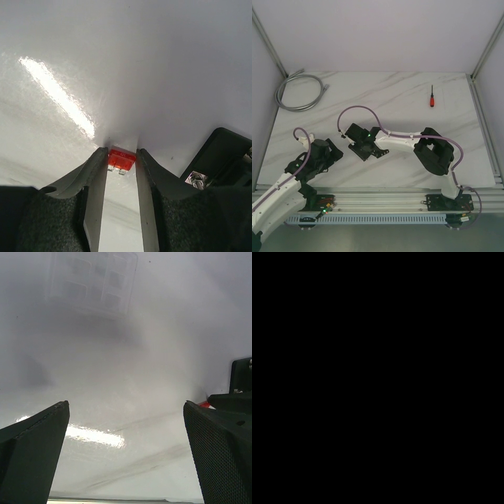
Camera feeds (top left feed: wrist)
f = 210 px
From where this photo was taken, how far away is the surface at (193,69)? Reply in plain English.

The surface at (193,69) has a depth from the camera of 12.4 cm.

camera to the red fuse at (121,157) distance pls
Reply in plain English.

The red fuse at (121,157) is at a depth of 15.0 cm.

Which is nearer to us in this shot, the surface at (104,214) or the surface at (10,155)? Reply in plain English.

Between the surface at (10,155) and the surface at (104,214), the nearer to the camera turns out to be the surface at (10,155).

Can you see whether the surface at (61,113) or the surface at (142,37) is farther from the camera? Reply in plain English.

In this photo, of the surface at (61,113) and the surface at (142,37), the more distant one is the surface at (61,113).

Estimate, in the real 3D scene, the distance from the surface at (104,214) to the surface at (142,37). Reply in plain English.

Measured in 3D, the distance from the surface at (104,214) to the surface at (142,37) is 15.0 cm.

Give me the direct distance from the surface at (10,155) to the red fuse at (121,157). Reply in plain English.

The segment joining the surface at (10,155) and the red fuse at (121,157) has a length of 8.8 cm.

Along the viewing direction, how far away is the surface at (69,183)? Reply in plain English.

By my estimate, the surface at (69,183) is 8.1 cm from the camera.

